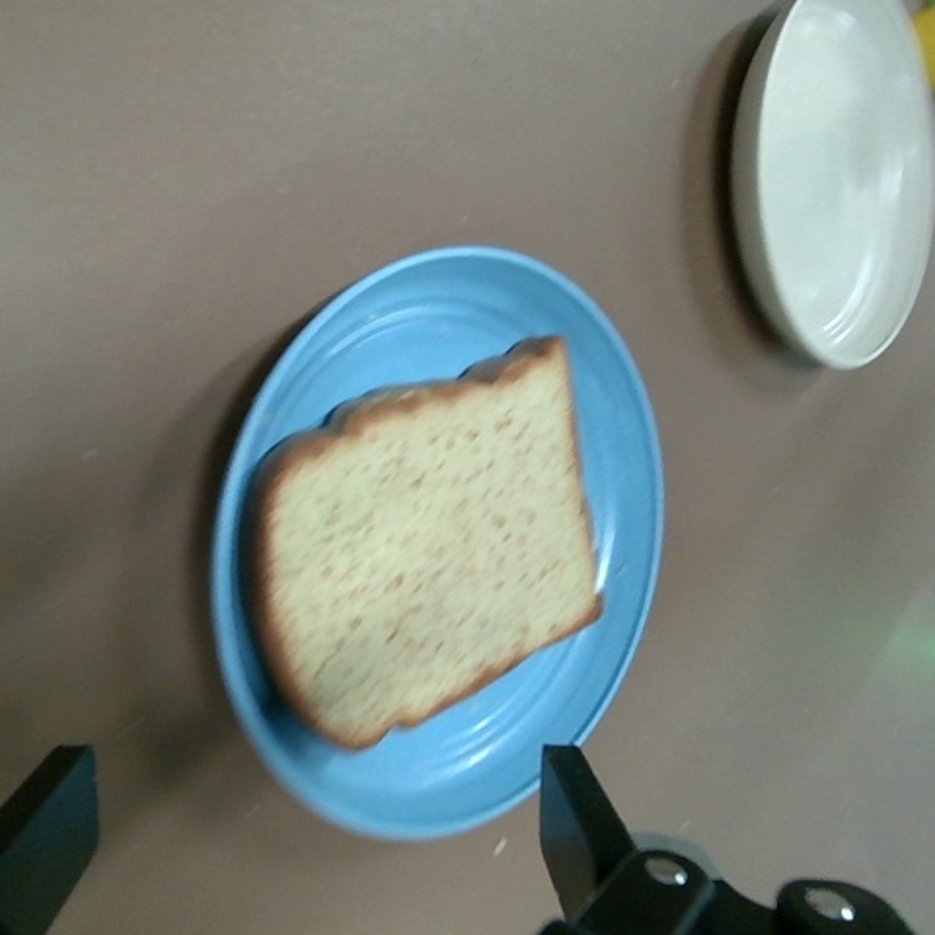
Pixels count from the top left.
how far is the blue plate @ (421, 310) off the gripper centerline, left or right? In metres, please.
right by 0.028 m
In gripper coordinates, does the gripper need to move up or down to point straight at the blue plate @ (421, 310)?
up
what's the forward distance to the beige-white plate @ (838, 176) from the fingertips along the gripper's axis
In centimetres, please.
about 27.6 cm
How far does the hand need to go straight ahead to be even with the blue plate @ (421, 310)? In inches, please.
about 3.9 in
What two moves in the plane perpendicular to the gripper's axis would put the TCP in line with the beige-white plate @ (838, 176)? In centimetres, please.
right by 27.4 cm; up by 20.7 cm
